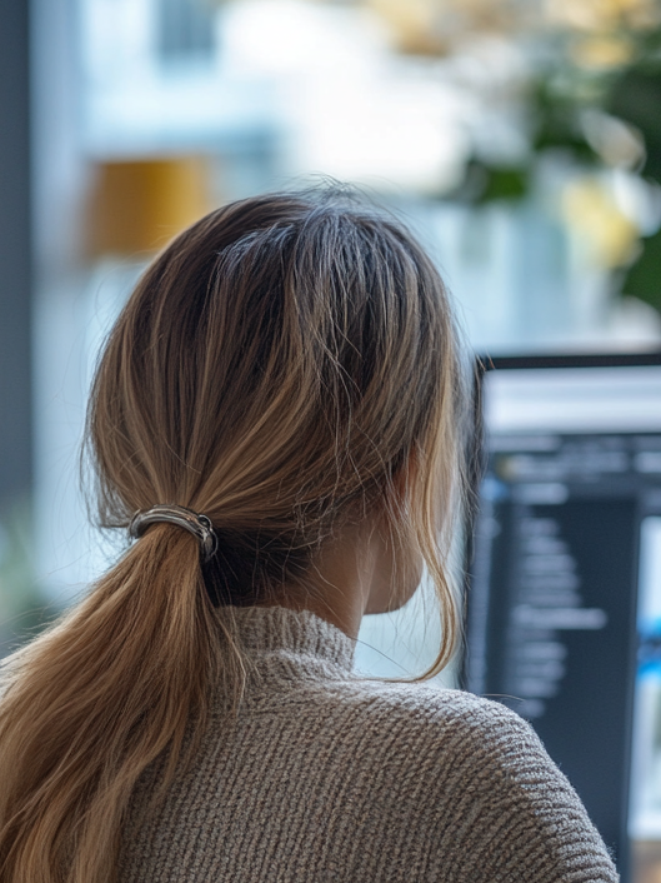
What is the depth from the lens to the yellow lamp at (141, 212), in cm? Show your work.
Opposite edges: (88, 206), (211, 206)
Physical span across the line of sight: about 18.6 cm
Apparent span = 211 - 88 = 123 px
Focal length: about 3290 px
Depth = focal length * physical span / apparent span = 3290 * 18.6 / 123 = 497.5 cm
